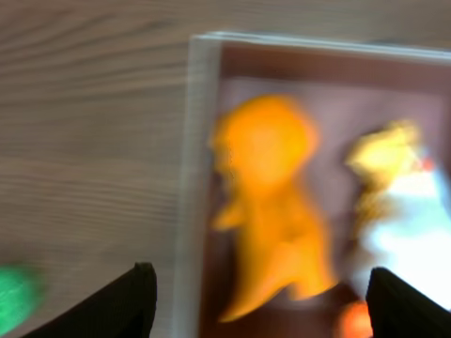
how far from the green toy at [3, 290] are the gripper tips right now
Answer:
0.248m
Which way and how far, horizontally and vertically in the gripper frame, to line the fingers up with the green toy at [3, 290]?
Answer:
0.199m left, 0.112m down
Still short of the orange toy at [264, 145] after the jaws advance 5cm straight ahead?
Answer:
yes
